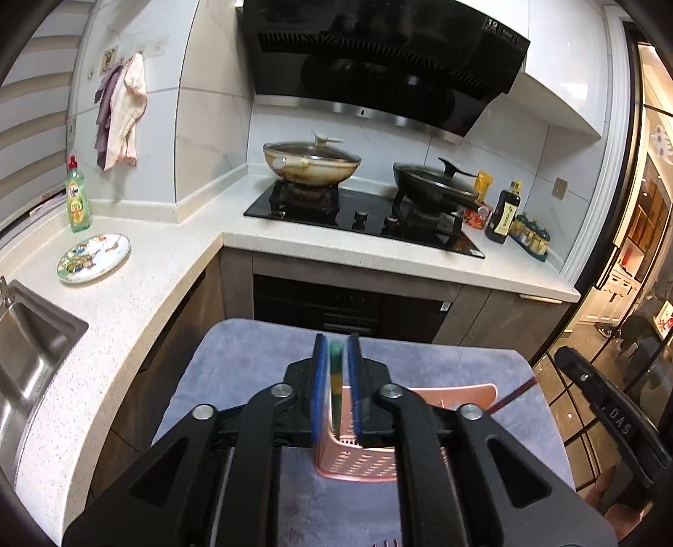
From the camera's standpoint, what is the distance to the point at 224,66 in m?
0.55

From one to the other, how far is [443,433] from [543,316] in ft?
3.50

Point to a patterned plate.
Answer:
(93, 257)

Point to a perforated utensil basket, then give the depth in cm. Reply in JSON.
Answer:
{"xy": [357, 462], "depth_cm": 20.5}

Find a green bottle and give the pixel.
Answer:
[78,196]

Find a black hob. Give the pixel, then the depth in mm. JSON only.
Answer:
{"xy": [361, 218], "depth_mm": 735}

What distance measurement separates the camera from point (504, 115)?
876 millimetres

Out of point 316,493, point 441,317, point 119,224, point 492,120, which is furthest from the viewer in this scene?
point 492,120

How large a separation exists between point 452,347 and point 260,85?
107.8 centimetres

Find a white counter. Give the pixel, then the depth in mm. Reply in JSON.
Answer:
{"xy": [357, 248], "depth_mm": 630}

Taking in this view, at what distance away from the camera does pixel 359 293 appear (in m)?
0.71

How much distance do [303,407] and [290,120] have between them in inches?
44.41

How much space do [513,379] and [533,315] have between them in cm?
53.0

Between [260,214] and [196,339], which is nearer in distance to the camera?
[196,339]

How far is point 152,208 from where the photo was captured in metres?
0.55

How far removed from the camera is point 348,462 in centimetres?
20.8

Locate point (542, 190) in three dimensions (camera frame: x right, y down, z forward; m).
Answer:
(1.053, -0.420, 0.966)

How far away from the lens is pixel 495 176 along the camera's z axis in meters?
1.05

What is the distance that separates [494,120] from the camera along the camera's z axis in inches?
35.37

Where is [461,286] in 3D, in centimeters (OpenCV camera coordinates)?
(36.0, 3.9, 69.3)

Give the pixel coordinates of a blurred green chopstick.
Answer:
(335, 378)

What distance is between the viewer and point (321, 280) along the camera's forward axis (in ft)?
2.23

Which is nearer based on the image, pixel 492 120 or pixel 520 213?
pixel 492 120
